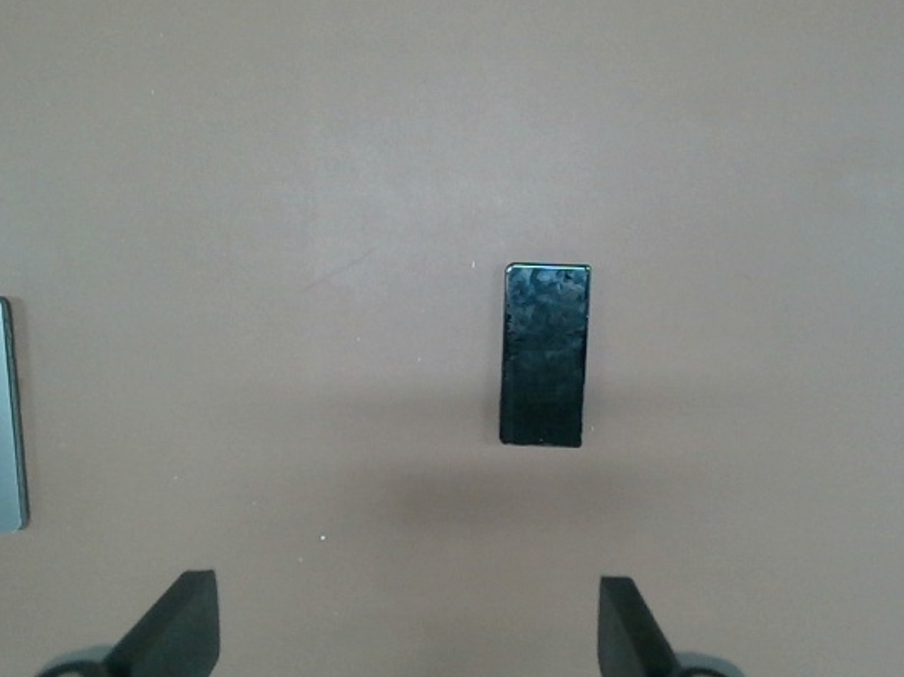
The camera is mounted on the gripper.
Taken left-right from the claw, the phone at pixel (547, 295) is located 91 mm to the right.
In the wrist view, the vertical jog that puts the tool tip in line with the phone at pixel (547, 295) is 65 mm up.
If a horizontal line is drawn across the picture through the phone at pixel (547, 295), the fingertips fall below it.
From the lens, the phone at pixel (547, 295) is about 552 mm away.
